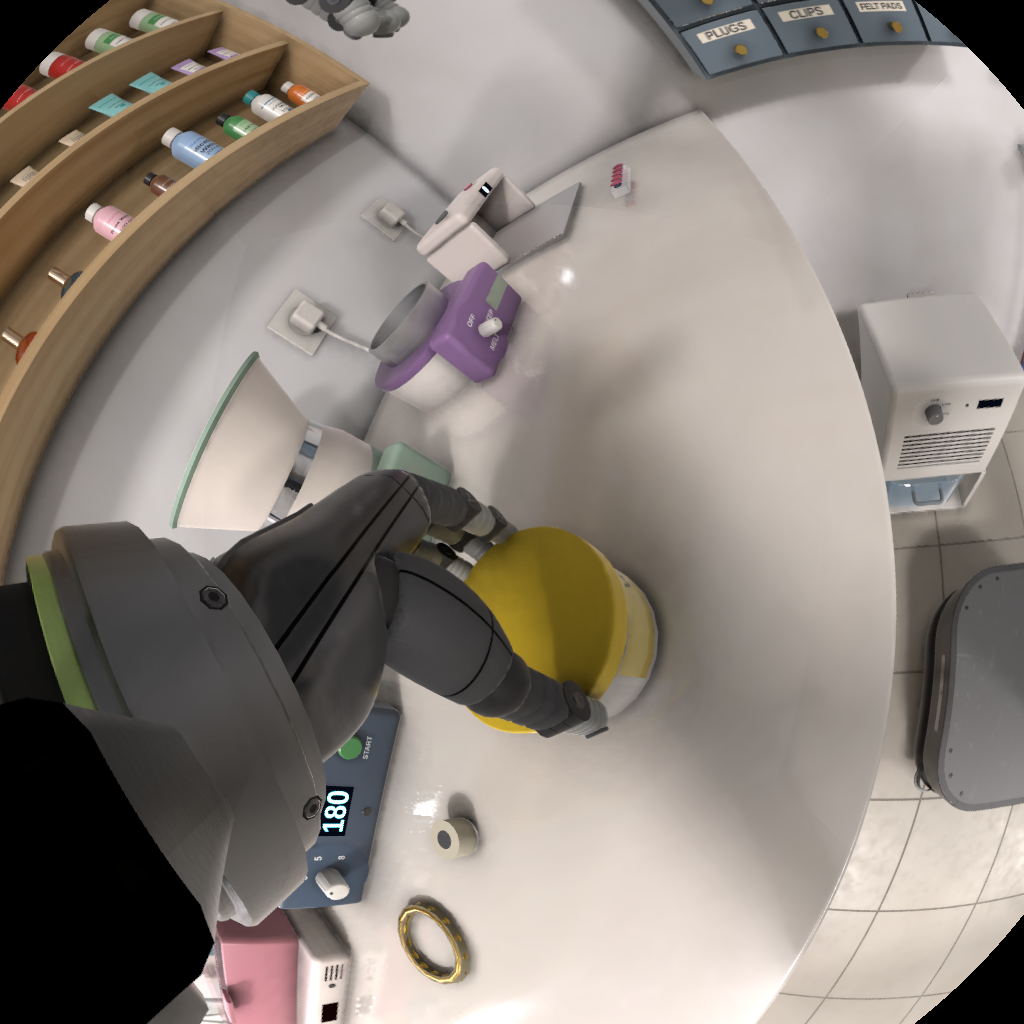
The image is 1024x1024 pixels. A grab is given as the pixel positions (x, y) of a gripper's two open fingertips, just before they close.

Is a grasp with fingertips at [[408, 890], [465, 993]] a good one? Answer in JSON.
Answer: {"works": true}

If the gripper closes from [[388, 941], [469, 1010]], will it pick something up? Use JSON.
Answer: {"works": false, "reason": "slips"}

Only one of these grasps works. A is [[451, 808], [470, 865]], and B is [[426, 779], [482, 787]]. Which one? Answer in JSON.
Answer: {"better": "A", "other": "misses"}

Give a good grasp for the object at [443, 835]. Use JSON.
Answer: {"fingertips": [[451, 801], [471, 871]]}

